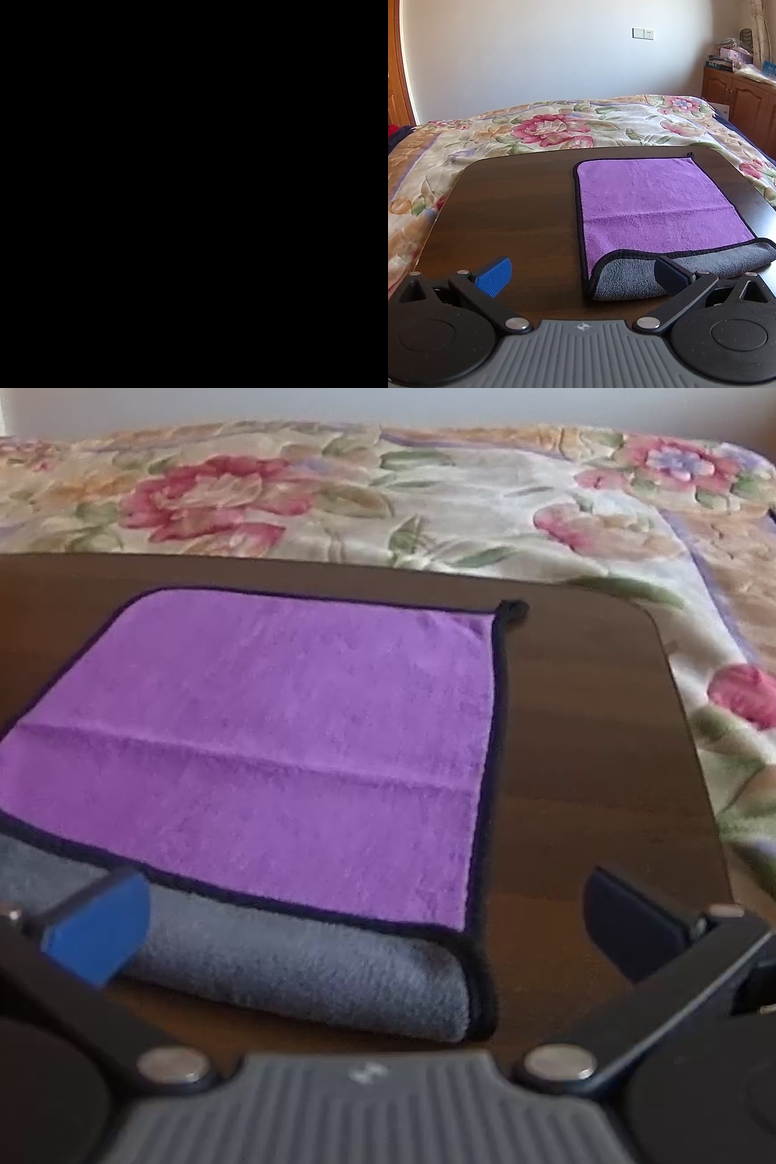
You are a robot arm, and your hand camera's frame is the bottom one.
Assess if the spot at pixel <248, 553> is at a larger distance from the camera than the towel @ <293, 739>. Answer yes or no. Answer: yes
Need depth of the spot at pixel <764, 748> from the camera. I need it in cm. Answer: about 36.9 centimeters
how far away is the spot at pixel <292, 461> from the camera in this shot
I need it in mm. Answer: about 820 millimeters
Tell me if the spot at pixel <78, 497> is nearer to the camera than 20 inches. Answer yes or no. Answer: no
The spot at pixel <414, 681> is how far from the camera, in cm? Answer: about 40.2 centimeters
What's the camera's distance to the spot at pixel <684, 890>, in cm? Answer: about 29.1 centimeters
